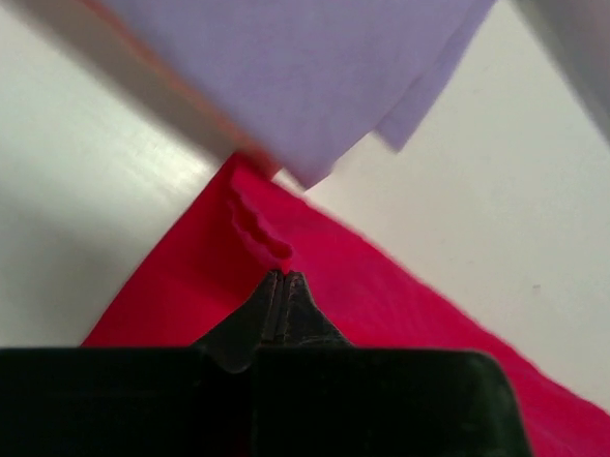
How far is pixel (163, 221) from where the picture was taken, in cm? Answer: 25.8
Please compute the straight-line distance between pixel (441, 99) and pixel (163, 221). (in cm) Answer: 24.1
How far does pixel (152, 125) sit from pixel (180, 63), in cm? Answer: 9.0
Can you tell if pixel (161, 20) is closer to the camera than pixel (152, 125)? Answer: yep
I need the actual distance from pixel (148, 306) to pixel (224, 332), not the on-screen one. (in cm) Answer: 18.9
From where this photo was taken, how far away is pixel (224, 332), in cm? Answer: 8.8
From the camera, how far is pixel (148, 306), in cm? Answer: 25.6
Given pixel (180, 63) and pixel (441, 99), return the one closer to the camera. Answer: pixel (180, 63)
